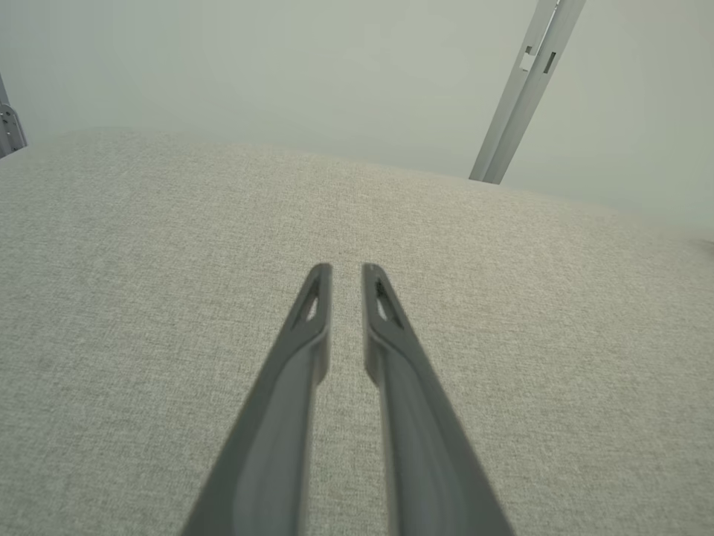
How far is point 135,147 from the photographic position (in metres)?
0.365

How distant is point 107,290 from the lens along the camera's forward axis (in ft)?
0.687

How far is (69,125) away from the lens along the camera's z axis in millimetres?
690

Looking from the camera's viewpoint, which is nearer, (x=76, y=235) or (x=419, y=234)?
(x=76, y=235)

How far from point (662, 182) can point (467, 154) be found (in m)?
0.422

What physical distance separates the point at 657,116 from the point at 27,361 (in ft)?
3.162

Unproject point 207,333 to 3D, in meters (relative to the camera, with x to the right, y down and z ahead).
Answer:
(-0.085, 0.037, 0.202)

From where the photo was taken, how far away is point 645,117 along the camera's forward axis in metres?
0.695

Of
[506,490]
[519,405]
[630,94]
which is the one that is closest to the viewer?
[506,490]

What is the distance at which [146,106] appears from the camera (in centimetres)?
67.3

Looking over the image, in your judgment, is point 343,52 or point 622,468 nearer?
point 622,468

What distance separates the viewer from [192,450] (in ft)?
0.523

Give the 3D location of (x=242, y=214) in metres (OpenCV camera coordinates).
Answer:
(-0.093, -0.044, 0.291)

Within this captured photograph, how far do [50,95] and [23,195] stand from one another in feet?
1.921

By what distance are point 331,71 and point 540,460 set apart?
25.78 inches

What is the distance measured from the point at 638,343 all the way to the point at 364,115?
1.902 feet

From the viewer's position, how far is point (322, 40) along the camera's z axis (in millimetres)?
610

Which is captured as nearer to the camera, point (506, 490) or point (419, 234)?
point (506, 490)

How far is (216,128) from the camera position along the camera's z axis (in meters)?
0.699

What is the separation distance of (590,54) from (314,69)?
48.5 cm

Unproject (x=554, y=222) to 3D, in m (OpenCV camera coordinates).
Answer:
(0.208, -0.049, 0.394)

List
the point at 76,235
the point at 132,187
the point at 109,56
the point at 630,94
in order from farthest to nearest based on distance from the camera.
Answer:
the point at 630,94
the point at 109,56
the point at 132,187
the point at 76,235

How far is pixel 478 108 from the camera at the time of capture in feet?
2.246
